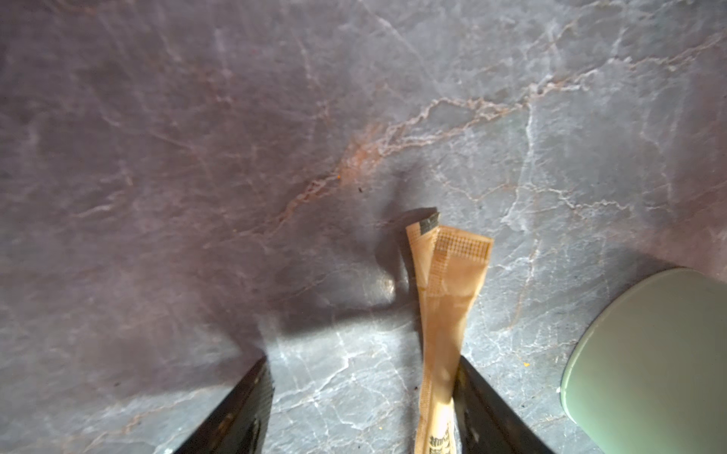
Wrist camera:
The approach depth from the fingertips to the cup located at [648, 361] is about 1.1 centimeters.
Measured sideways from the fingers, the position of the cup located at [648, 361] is 12.5 centimeters right.
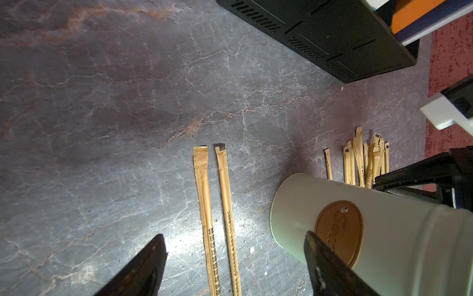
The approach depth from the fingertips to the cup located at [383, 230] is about 2.5 centimeters.
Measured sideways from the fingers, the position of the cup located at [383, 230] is 11.6 centimeters right.
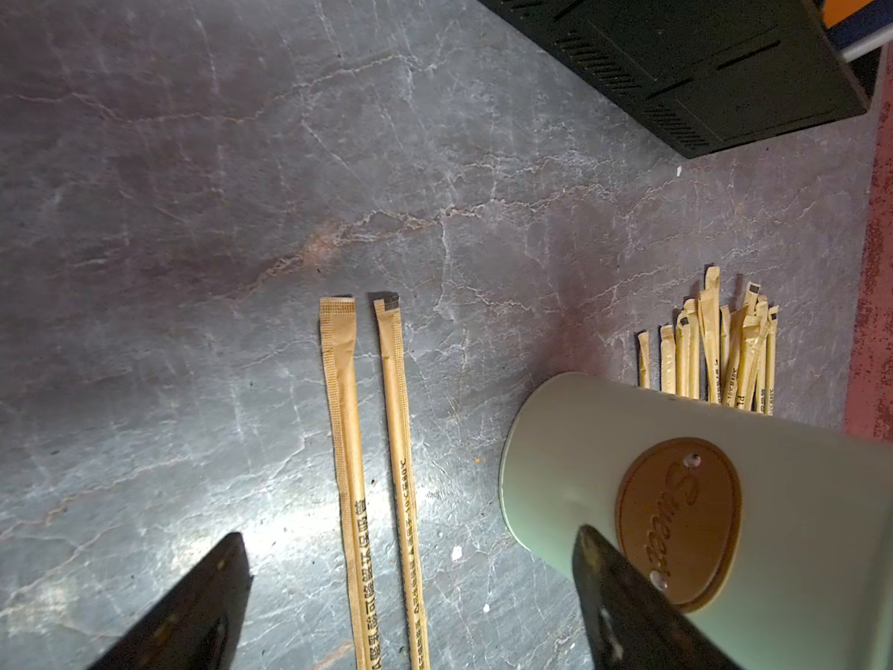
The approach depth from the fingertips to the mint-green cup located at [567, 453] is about 7.9 centimeters.
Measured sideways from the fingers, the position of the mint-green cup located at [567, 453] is 7.6 centimeters right.
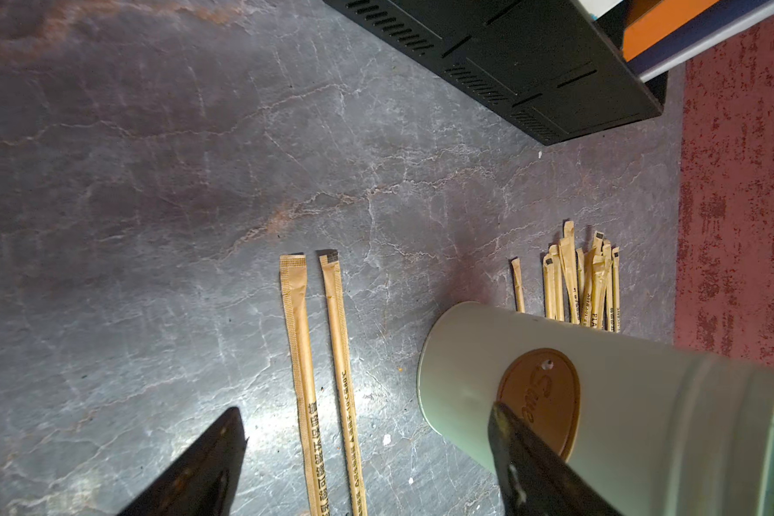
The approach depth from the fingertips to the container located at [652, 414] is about 1.6 centimeters.
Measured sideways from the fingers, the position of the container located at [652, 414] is 11.7 centimeters right.
